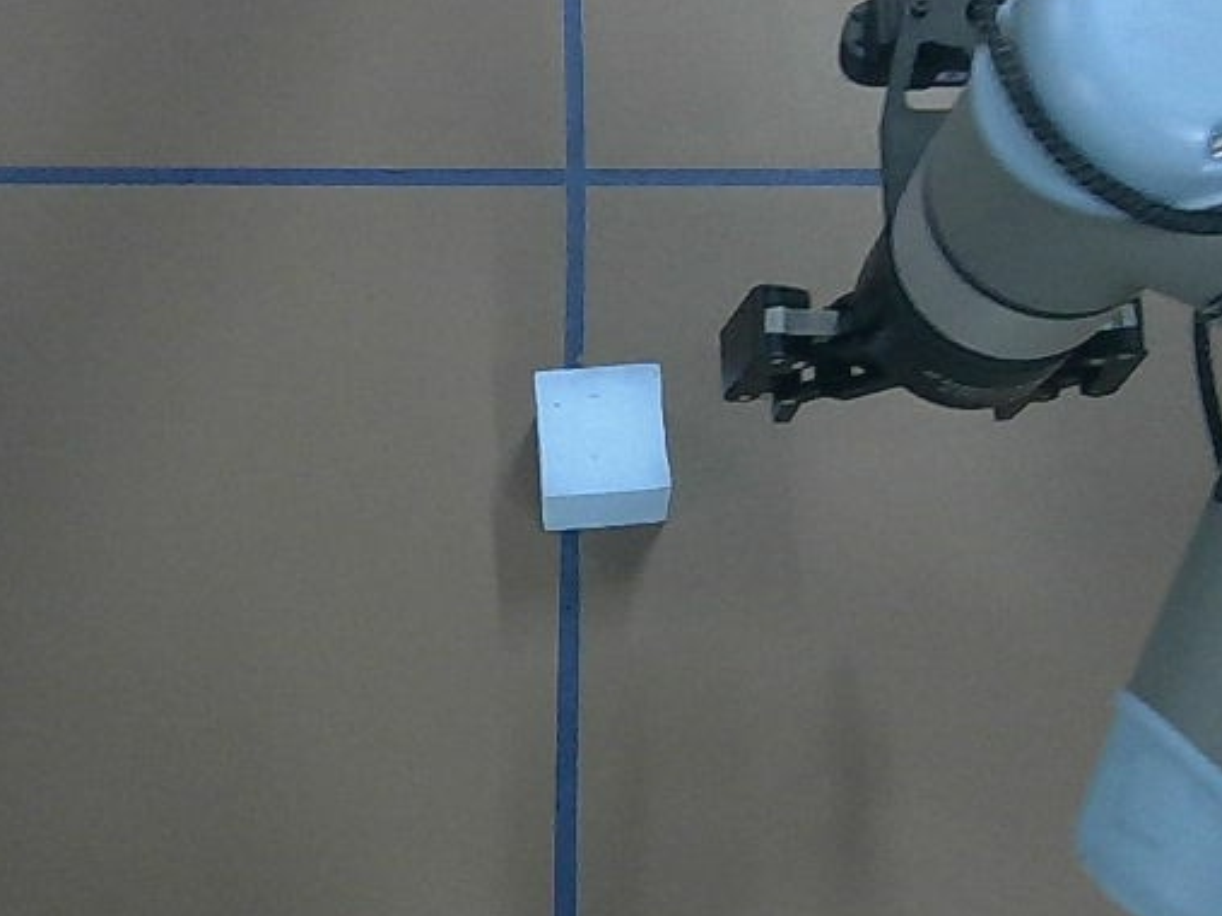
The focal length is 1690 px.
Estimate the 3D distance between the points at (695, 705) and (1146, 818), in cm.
39.8
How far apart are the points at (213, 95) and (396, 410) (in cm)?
21.2
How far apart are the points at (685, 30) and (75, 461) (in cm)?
39.9
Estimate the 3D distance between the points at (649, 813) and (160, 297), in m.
0.362
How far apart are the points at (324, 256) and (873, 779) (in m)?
0.384
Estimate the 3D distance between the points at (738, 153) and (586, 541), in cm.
23.0
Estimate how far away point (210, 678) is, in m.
0.806
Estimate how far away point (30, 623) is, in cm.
81.6
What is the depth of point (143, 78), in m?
0.922
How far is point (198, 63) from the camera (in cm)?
92.7
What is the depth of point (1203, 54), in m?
0.380
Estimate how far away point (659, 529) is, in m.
0.828
